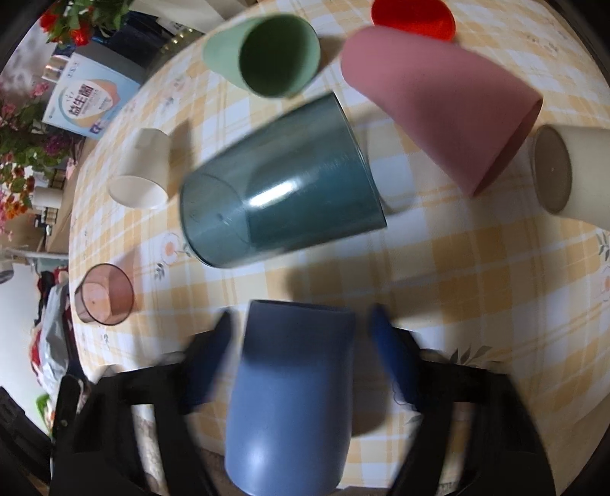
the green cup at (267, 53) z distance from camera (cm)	14.6
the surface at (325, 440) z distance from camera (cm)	7.7
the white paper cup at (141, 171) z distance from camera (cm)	15.8
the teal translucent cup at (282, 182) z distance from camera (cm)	8.5
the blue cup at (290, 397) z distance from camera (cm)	8.4
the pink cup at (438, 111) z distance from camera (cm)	7.1
